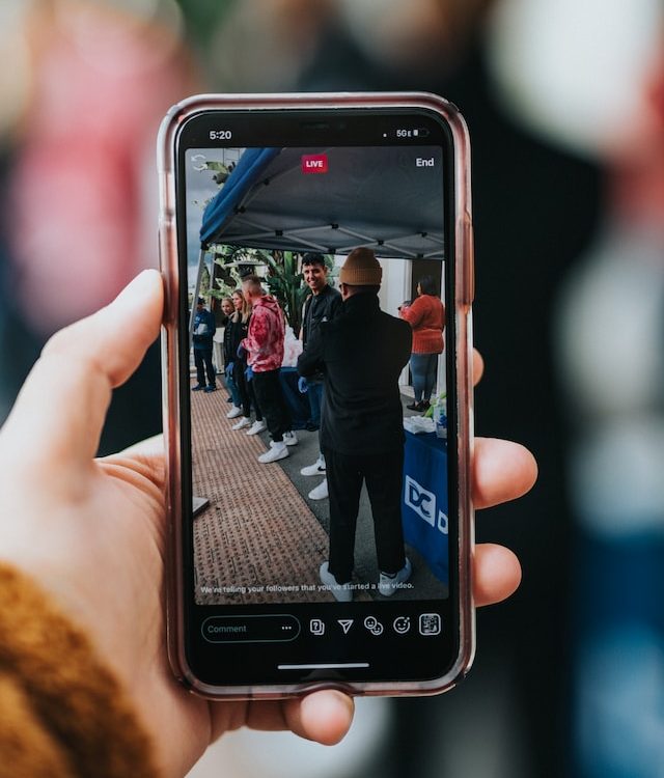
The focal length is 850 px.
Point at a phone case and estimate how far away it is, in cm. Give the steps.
Location: (460, 358)
Opposite edges: (310, 96), (327, 686)
Span in pixels = sqrt((327 - 310)^2 + (686 - 96)^2) = 590 px
Real span: about 15.8 cm
Distance = focal length * real span / span in pixels = 850 * 15.8 / 590 = 22.8 cm
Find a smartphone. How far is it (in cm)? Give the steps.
Location: (241, 483)
Opposite edges: (311, 93), (320, 687)
Span in pixels = sqrt((320 - 311)^2 + (687 - 93)^2) = 594 px
Real span: about 16.2 cm
Distance = focal length * real span / span in pixels = 850 * 16.2 / 594 = 23.2 cm
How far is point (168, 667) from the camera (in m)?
0.222
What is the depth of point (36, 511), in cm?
19.9
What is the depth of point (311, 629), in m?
0.229
